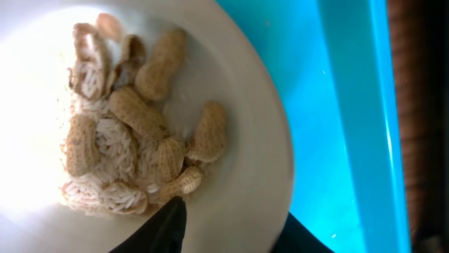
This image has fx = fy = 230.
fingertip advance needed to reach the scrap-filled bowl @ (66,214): 1.3 centimetres.
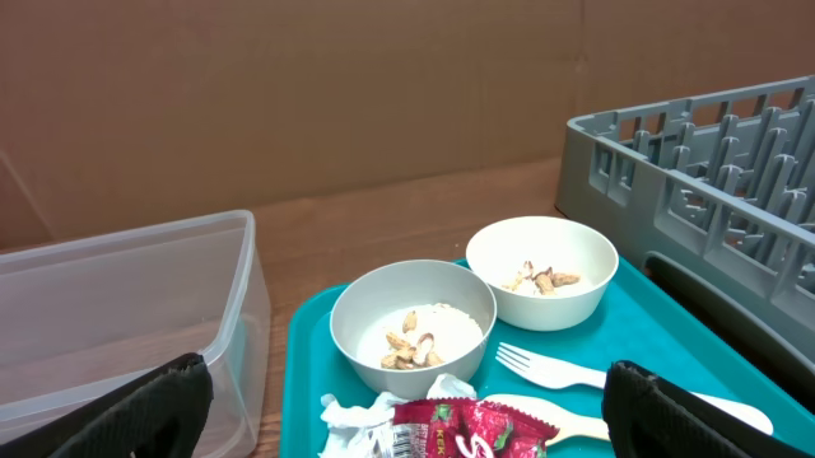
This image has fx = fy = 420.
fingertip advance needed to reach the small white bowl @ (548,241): 28.4 centimetres.
